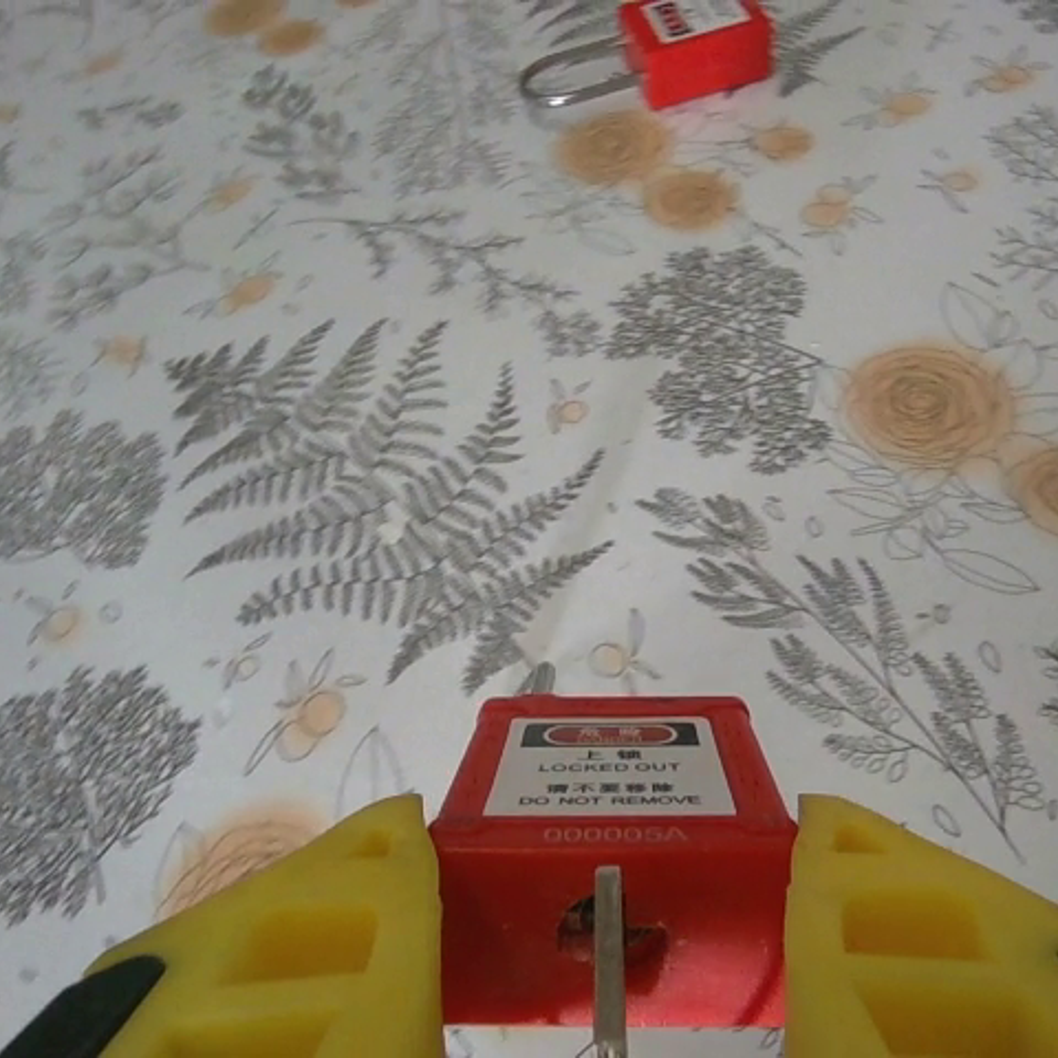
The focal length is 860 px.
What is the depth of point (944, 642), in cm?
18.4
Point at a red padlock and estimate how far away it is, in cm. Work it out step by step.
Position in the image: (686, 49)
Endpoints: (554, 55), (772, 55)
Size in the image = 772 − 554 = 218 px
Actual size ≈ 7.8 cm
Depth = focal length × actual size ÷ size in the image = 860 × 7.8 ÷ 218 = 30.8 cm
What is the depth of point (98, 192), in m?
0.326
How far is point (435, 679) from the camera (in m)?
0.197
